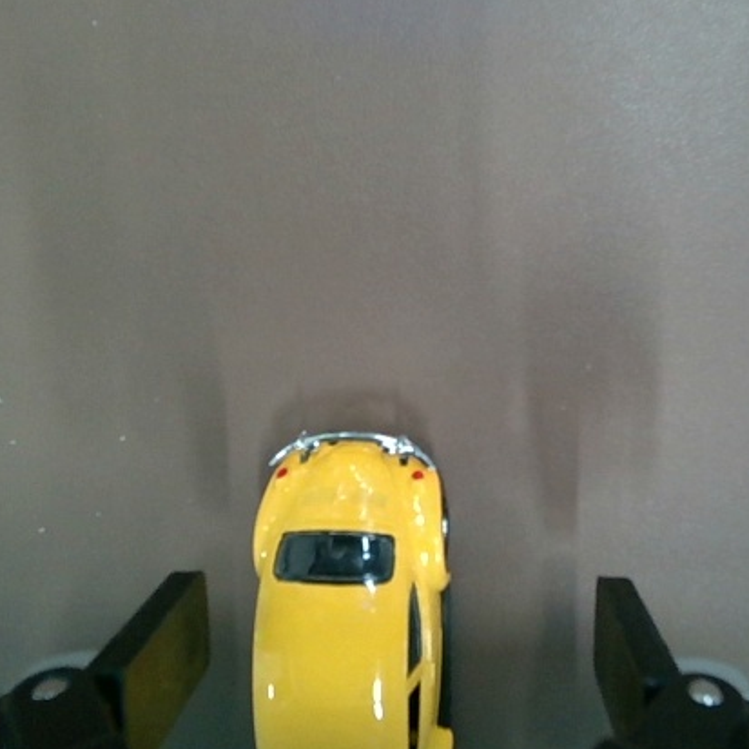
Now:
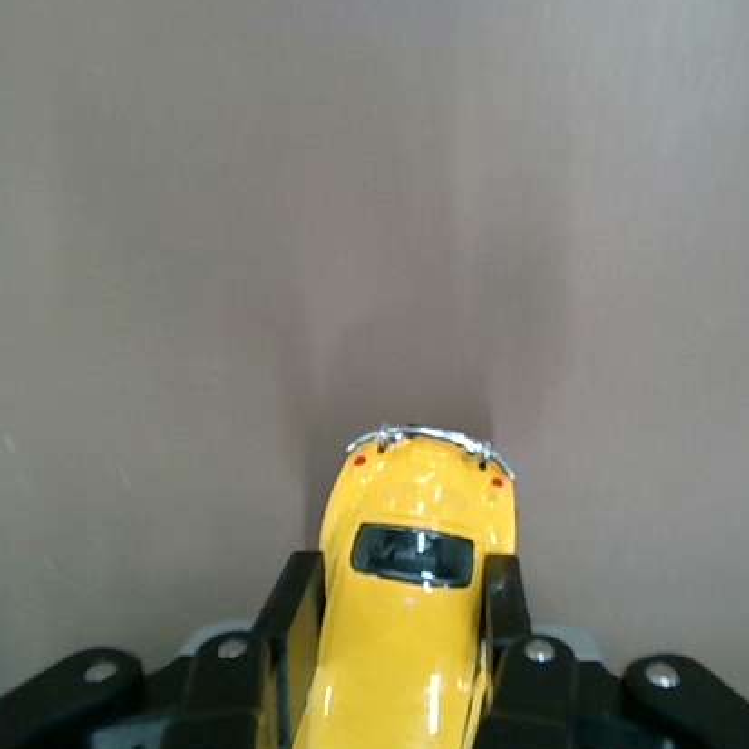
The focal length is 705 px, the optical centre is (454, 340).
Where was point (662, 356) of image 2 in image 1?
[720, 292]
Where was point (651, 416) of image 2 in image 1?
[708, 361]
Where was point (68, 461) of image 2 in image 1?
[56, 414]
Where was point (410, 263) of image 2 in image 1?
[433, 189]
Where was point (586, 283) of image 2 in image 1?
[633, 209]
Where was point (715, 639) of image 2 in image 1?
out of view
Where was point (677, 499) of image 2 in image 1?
[737, 456]
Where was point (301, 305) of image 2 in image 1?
[311, 238]
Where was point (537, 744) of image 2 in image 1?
on the gripper
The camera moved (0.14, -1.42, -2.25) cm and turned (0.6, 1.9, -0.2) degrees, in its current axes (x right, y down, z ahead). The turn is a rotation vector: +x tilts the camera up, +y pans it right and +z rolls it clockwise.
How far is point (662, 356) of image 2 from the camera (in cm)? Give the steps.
In image 1: (720, 292)
Lens distortion: small
Without the rotation = (720, 292) rotated by (-0.6, -1.9, 0.2) degrees = (694, 301)
Shift in y = 301 - 356 = -55 px
Pixels from centre = 301 - 340 = -39 px
Depth = (focal length * move down - pixels from centre * move ahead) / shift = (705 * (-1.42) - (-39) * (-2.25)) / (-55) = (-1001.1 - 87.75) / (-55) = -1088.85 / (-55) = 19.8 cm
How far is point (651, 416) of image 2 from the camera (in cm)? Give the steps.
In image 1: (708, 361)
Lens distortion: small
Without the rotation = (708, 361) rotated by (-0.6, -1.9, 0.2) degrees = (682, 369)
Shift in y = 369 - 416 = -47 px
Pixels from centre = 369 - 340 = 29 px
Depth = (focal length * move down - pixels from centre * move ahead) / shift = (705 * (-1.42) - 29 * (-2.25)) / (-47) = (-1001.1 - (-65.25)) / (-47) = -935.85 / (-47) = 19.9 cm
